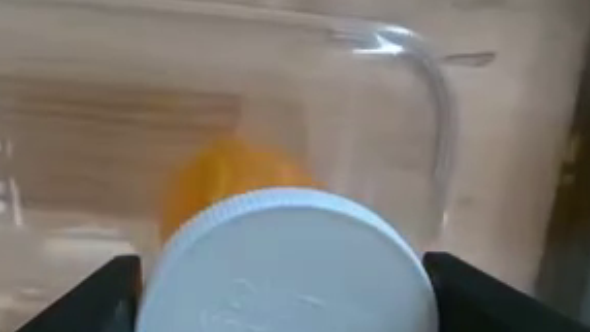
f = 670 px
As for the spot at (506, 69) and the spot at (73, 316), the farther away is the spot at (506, 69).
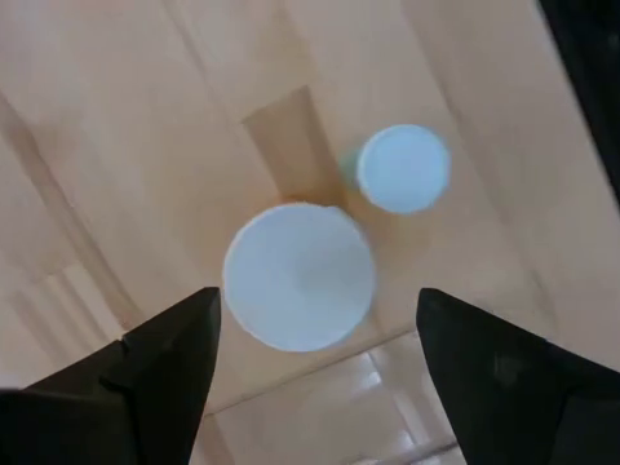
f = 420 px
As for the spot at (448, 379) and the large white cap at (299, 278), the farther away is the large white cap at (299, 278).
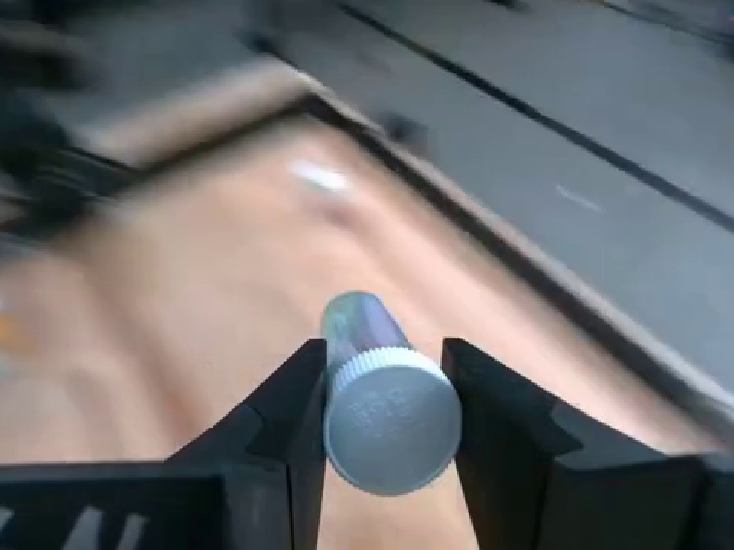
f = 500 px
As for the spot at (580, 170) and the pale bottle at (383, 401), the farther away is the spot at (580, 170).
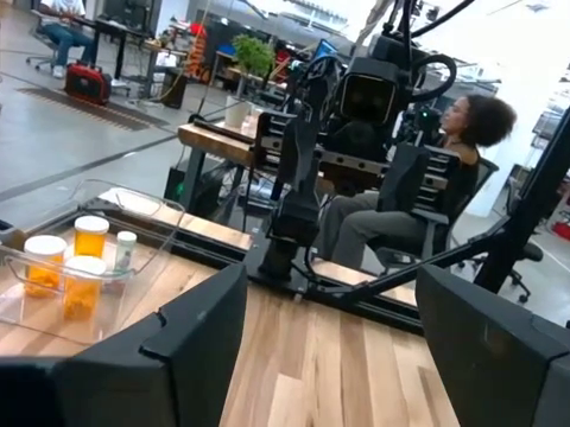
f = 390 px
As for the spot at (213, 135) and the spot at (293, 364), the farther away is the spot at (213, 135).
